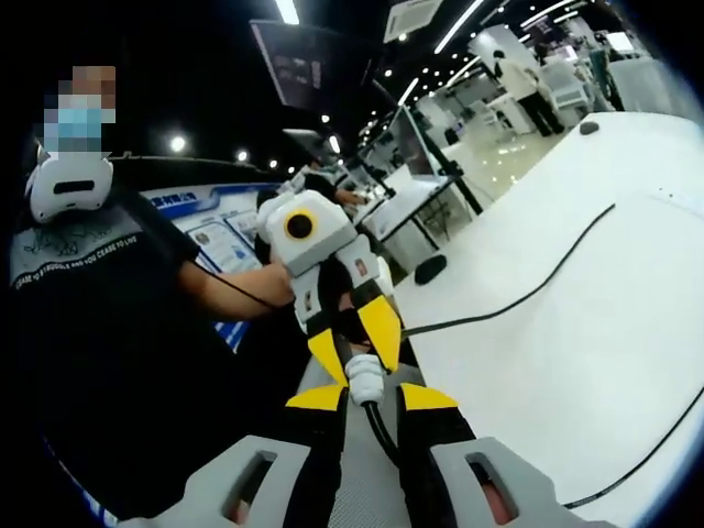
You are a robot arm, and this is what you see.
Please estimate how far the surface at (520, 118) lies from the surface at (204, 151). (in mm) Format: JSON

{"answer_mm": 4560}

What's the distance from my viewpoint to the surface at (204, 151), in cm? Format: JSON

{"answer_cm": 205.0}

